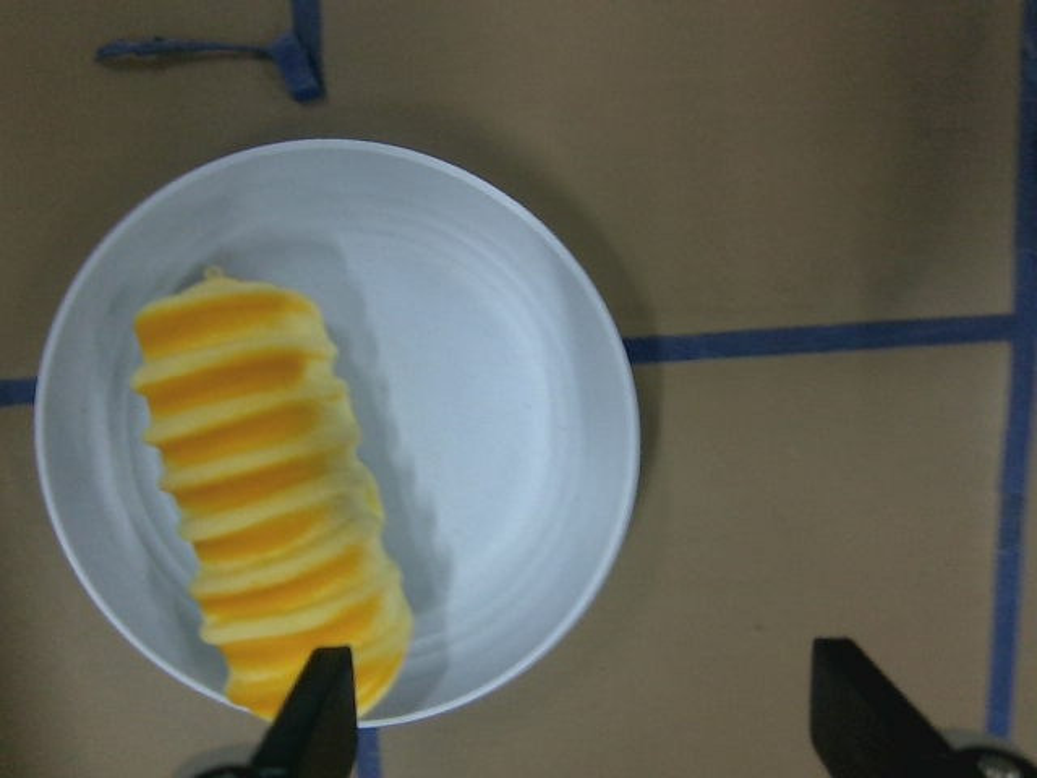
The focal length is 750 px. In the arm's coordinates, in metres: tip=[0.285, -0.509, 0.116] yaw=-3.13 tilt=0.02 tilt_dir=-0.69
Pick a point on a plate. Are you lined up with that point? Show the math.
Plate: at (488, 407)
Where the gripper would land: (560, 519)
Error right in the image ~ -0.026 m
Error up in the image ~ 0.039 m
Image right, in the arm's axes = (cos(yaw), sin(yaw)) = (cos(-3.13), sin(-3.13)) = (-1.000, -0.012)
Image up, in the arm's axes = (-sin(yaw), cos(yaw)) = (0.012, -1.000)
Move = error right * image right + error up * image up = -0.026 * (-1.000, -0.012) + 0.039 * (0.012, -1.000) = (0.026, -0.039) m
New position = tip + move = (0.285, -0.509) + (0.026, -0.039) = (0.311, -0.548) m
Length of the move = sqrt(0.026**2 + (-0.039)**2) = 0.047 m
Lined up (within 0.02 m)? 0.047 >= 0.02, so no
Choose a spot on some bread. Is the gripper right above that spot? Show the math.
Bread: at (266, 495)
Where the gripper would land: (560, 519)
Error right in the image ~ -0.091 m
Error up in the image ~ 0.020 m
Image right, in the arm's axes = (cos(yaw), sin(yaw)) = (cos(-3.13), sin(-3.13)) = (-1.000, -0.012)
Image up, in the arm's axes = (-sin(yaw), cos(yaw)) = (0.012, -1.000)
Move = error right * image right + error up * image up = -0.091 * (-1.000, -0.012) + 0.020 * (0.012, -1.000) = (0.091, -0.019) m
New position = tip + move = (0.285, -0.509) + (0.091, -0.019) = (0.376, -0.528) m
Length of the move = sqrt(0.091**2 + (-0.019)**2) = 0.093 m
Lined up (within 0.02 m)? 0.093 >= 0.02, so no
